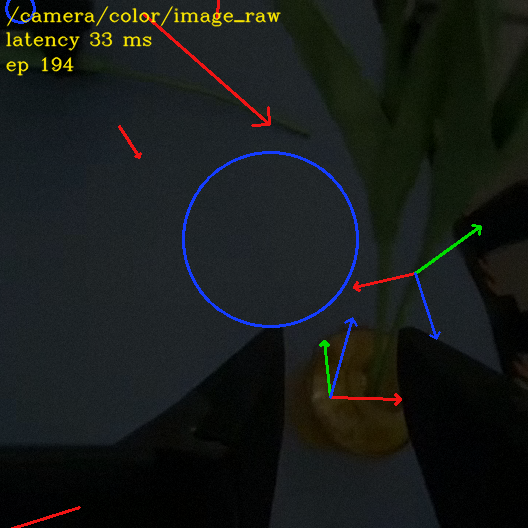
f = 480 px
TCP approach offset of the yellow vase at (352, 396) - 0.12 m
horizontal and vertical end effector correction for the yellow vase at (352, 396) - right: 0.02 m; down: 0.10 m
